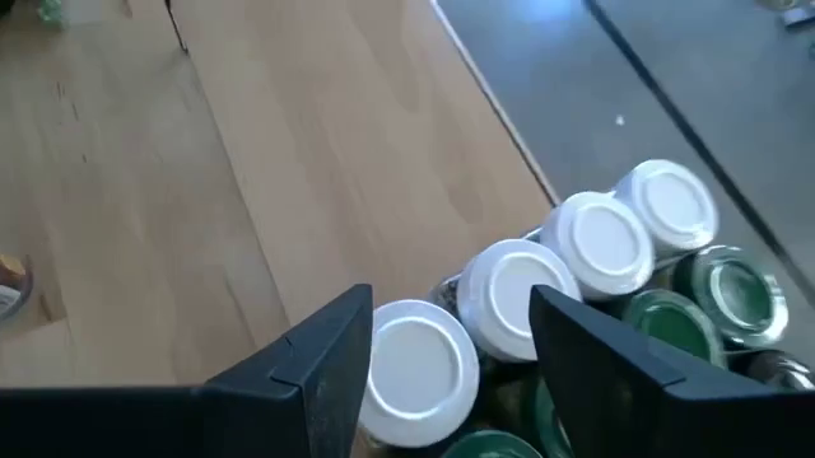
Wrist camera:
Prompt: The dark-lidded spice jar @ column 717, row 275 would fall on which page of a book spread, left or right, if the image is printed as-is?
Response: right

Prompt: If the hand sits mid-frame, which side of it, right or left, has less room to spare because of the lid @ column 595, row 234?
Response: right

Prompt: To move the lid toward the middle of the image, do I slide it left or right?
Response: left

